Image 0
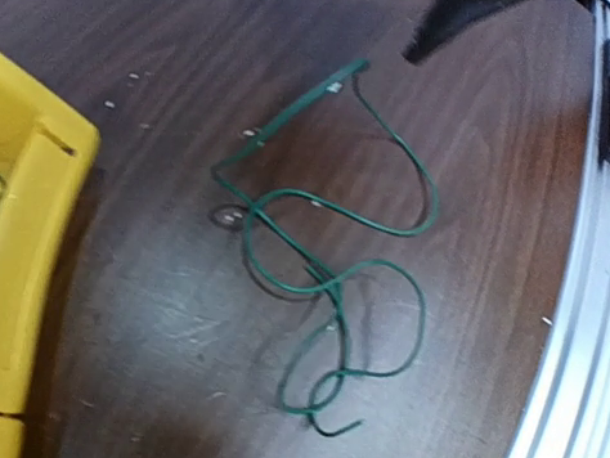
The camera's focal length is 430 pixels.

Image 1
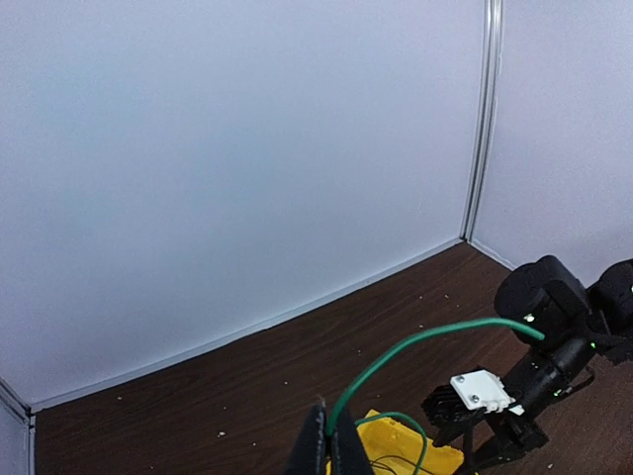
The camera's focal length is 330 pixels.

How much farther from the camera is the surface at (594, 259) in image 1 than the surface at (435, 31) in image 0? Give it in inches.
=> 17 inches
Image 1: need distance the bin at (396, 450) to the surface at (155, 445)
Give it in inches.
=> 15 inches
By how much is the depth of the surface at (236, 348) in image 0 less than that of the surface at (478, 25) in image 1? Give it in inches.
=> 17 inches
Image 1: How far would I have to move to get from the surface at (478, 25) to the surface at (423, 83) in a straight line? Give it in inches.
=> 10 inches
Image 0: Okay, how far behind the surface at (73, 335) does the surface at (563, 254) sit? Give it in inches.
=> 3 inches
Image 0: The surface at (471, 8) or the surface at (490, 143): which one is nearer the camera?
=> The surface at (471, 8)
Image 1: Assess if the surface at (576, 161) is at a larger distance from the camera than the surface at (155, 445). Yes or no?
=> Yes
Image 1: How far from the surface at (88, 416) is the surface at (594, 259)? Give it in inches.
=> 43 inches
